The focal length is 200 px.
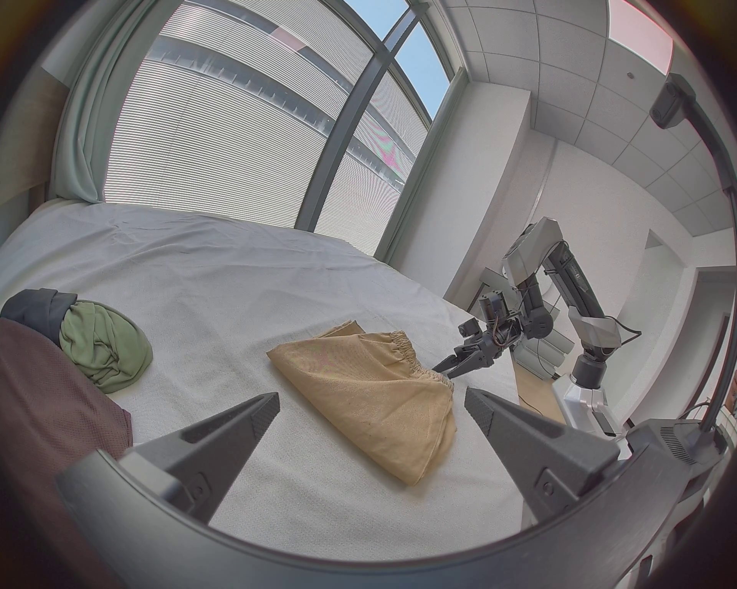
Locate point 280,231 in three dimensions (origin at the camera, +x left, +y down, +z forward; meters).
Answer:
(0.501, -0.363, 1.056)

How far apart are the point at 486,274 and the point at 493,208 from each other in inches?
29.97

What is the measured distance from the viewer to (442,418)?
239 mm

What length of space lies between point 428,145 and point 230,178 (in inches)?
74.48

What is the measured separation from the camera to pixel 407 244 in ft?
7.067

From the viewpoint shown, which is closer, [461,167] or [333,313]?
[333,313]

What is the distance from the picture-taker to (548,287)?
6.333 feet

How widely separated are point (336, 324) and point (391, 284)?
1.869 feet

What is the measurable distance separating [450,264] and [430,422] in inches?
77.61

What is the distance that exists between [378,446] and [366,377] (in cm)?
10.9

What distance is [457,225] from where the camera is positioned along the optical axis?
6.193 ft

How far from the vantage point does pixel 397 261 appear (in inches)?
87.72

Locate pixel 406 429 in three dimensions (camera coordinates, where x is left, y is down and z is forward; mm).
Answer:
(-45, 158, 205)

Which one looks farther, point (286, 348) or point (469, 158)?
point (469, 158)

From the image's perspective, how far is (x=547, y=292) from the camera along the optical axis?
1942 millimetres

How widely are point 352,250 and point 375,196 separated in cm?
75.1

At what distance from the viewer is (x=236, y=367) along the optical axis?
0.223m

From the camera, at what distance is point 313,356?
27.4 cm

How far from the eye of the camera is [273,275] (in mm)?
511

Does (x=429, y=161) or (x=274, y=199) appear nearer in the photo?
(x=274, y=199)

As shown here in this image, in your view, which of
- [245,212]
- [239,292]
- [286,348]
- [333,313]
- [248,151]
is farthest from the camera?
[245,212]

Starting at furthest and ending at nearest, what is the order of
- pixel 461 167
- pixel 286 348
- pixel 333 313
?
pixel 461 167, pixel 333 313, pixel 286 348

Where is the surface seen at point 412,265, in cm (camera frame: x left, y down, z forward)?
(-48.4, -32.9, 216.4)
